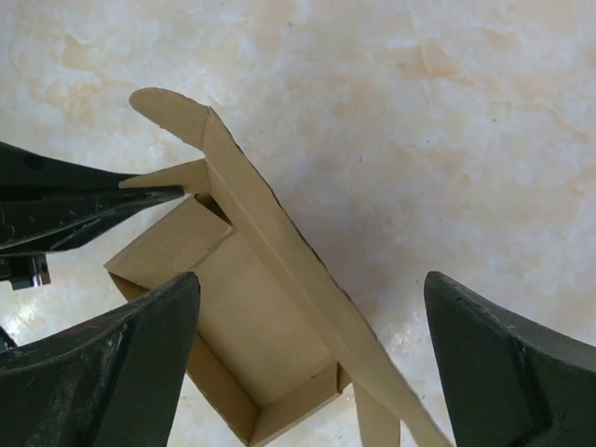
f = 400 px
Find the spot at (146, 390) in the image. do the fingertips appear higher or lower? higher
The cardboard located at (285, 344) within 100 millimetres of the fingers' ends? no
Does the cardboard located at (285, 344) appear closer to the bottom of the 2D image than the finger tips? yes
